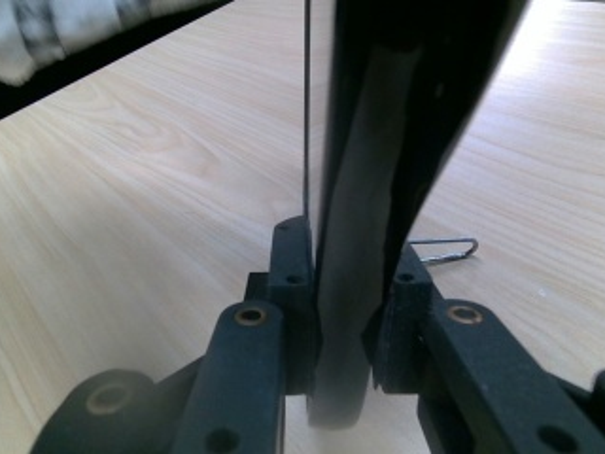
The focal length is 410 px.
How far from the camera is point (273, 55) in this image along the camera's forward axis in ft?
1.34

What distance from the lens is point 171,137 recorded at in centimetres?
33.9

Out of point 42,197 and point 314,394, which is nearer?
point 314,394

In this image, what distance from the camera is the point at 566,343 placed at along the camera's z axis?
17.1 cm

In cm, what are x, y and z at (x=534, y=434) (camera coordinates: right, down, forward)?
(2.7, 2.4, 4.8)

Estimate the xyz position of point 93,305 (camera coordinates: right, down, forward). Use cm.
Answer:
(-11.8, 4.4, 22.9)

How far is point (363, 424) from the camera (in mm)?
162

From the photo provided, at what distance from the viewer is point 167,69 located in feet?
1.43

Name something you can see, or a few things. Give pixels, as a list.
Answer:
- bent wire clip [447, 248]

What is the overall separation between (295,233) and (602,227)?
18.3 centimetres

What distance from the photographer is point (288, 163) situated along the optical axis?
11.24 inches

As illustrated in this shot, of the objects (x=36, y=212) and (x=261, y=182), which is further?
(x=36, y=212)

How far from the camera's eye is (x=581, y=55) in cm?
31.2

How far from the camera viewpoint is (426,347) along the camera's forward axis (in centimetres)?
7.5

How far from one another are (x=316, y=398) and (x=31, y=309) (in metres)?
0.22

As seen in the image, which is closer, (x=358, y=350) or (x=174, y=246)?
(x=358, y=350)

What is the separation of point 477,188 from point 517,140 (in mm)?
51

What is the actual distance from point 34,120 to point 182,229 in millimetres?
274
